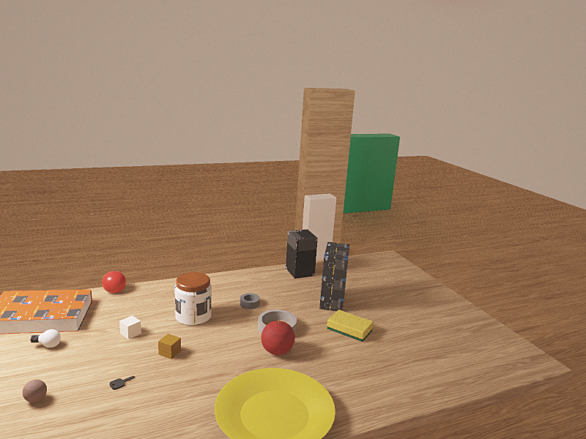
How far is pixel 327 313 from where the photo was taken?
1238mm

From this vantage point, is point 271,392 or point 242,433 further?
point 271,392

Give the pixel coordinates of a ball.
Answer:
[34,391]

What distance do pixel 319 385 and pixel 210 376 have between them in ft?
0.733

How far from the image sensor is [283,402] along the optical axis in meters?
0.912

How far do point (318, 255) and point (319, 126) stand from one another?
845 millimetres

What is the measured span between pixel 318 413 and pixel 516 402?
151.5cm

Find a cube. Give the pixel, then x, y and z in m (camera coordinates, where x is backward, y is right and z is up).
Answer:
[130, 327], at (-1.076, -0.363, -0.242)

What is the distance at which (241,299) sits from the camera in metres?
1.241

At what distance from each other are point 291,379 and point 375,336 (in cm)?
28.1

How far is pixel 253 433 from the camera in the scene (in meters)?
0.833

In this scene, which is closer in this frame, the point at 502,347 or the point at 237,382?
the point at 237,382

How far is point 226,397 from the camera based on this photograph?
89.6 centimetres

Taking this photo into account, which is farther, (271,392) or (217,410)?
(271,392)

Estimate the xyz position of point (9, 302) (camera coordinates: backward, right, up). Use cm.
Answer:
(-113.2, -66.7, -19.6)

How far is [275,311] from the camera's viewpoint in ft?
3.892

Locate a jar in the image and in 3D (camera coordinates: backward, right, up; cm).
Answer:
(193, 298), at (-111.7, -23.2, -18.5)

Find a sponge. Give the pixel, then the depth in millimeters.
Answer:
[350,325], 1142 millimeters

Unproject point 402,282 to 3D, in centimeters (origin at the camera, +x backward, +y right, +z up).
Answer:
(-143.0, 32.6, -18.9)

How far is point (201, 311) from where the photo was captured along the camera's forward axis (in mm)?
1137

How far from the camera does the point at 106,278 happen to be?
1247 mm
